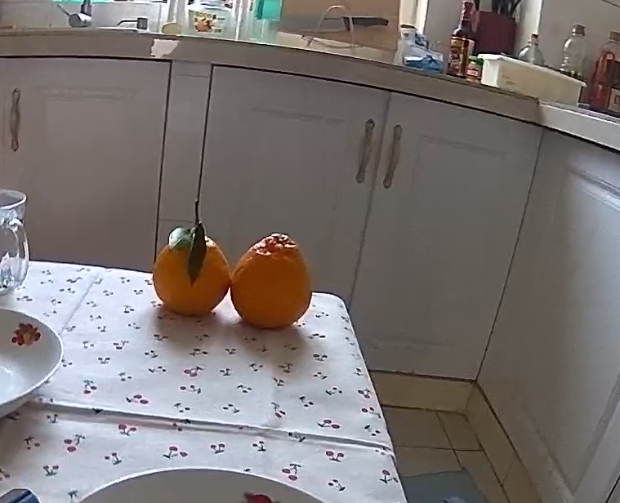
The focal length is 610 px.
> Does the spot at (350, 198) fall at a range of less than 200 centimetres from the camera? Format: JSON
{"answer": true}
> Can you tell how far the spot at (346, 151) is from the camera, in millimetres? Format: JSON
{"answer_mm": 1335}
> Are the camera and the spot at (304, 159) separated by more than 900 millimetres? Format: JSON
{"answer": true}
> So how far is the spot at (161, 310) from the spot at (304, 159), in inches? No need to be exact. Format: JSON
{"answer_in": 31}
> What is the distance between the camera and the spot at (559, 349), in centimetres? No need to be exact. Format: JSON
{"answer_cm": 116}
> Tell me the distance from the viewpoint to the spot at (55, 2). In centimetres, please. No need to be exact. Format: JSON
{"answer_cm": 160}
